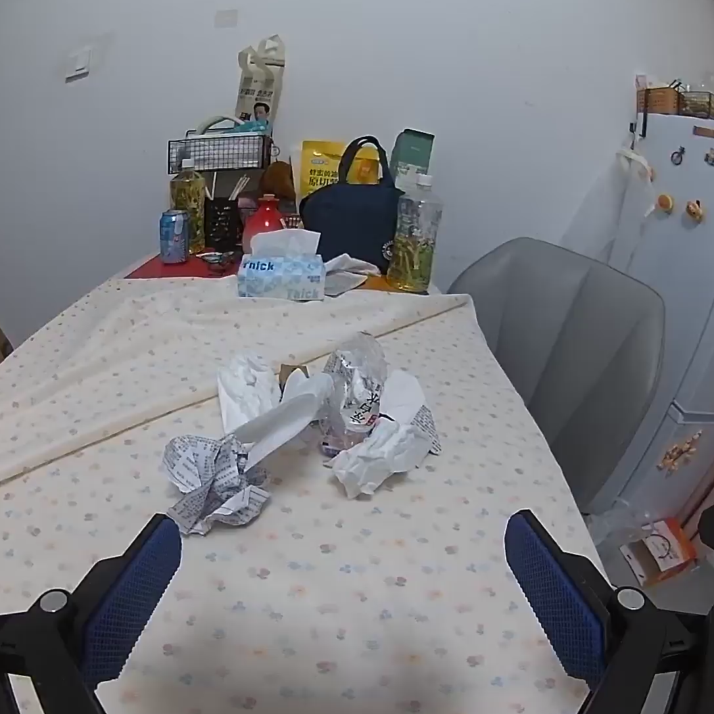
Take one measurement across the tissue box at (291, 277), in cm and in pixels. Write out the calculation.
Real size ≈ 13.6 cm
Edges: (237, 277), (324, 277)
Size in pixels = 324 − 237 = 87 px
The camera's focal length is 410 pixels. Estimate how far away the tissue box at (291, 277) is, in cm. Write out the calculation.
Distance = focal length × real size / size in pixels = 410 × 13.6 / 87 = 64.1 cm
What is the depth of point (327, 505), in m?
0.30
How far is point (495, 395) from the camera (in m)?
0.47
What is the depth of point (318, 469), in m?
0.33
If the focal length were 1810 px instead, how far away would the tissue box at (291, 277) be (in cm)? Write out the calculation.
Distance = focal length × real size / size in pixels = 1810 × 13.6 / 87 = 282.9 cm
